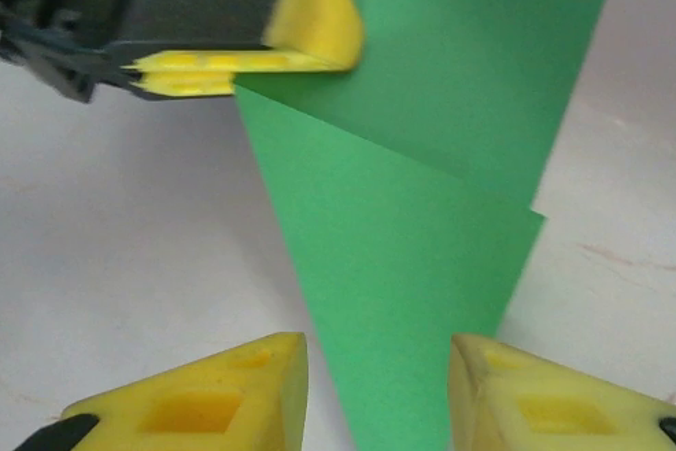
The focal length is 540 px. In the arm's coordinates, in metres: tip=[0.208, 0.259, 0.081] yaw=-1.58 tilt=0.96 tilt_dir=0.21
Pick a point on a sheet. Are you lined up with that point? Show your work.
Sheet: at (442, 99)
Going straight down, the gripper lands at: (450, 389)
Offset right in the picture ~ 0.004 m
Offset up in the picture ~ 0.092 m
Picture right, in the arm's axes = (cos(yaw), sin(yaw)) = (cos(-1.58), sin(-1.58)) = (-0.009, -1.000)
Picture up, in the arm's axes = (-sin(yaw), cos(yaw)) = (1.000, -0.009)
Move = offset right * picture right + offset up * picture up = 0.004 * (-0.009, -1.000) + 0.092 * (1.000, -0.009) = (0.092, -0.005) m
Goal = tip + move = (0.208, 0.259) + (0.092, -0.005) = (0.300, 0.254) m
Distance to move = sqrt(0.092**2 + (-0.005)**2) = 0.092 m
Lined up (within 0.02 m)? 0.092 >= 0.02, so no
